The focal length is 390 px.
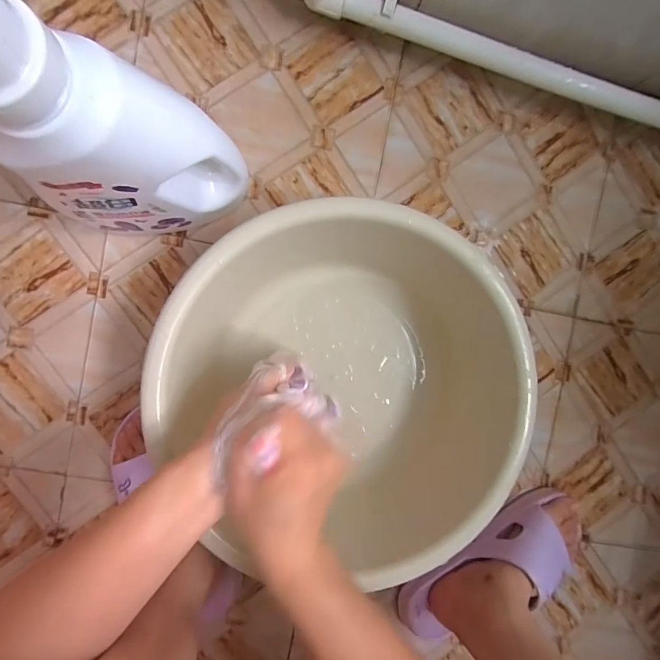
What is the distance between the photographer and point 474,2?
17.12 inches

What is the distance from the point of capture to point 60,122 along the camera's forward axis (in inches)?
8.56

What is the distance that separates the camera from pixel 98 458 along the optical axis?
464 mm

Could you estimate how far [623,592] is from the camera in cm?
54.5

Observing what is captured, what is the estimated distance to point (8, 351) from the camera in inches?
17.45

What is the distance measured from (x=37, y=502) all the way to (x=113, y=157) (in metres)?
0.422

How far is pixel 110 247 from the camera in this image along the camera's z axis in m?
0.448

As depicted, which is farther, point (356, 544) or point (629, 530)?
point (629, 530)

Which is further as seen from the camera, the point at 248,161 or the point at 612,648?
the point at 612,648

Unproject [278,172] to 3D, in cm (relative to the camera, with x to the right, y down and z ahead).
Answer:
(-6.2, -18.9, 46.5)

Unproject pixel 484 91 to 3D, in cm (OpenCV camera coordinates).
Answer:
(19.2, -29.7, 48.1)

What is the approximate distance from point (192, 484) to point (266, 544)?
68 mm

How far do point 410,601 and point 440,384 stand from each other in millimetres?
282

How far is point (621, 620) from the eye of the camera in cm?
54.4

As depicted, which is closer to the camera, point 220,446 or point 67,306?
point 220,446

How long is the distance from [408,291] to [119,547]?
0.383 meters

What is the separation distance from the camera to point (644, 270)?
1.719 ft

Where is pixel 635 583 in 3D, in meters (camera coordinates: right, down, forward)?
(0.432, 0.358, 0.547)

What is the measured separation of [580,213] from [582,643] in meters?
0.589

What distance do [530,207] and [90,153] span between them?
0.486m

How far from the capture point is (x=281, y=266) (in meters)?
0.472

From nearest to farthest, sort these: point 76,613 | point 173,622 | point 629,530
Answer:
point 76,613
point 173,622
point 629,530

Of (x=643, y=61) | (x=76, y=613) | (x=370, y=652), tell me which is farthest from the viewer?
(x=643, y=61)
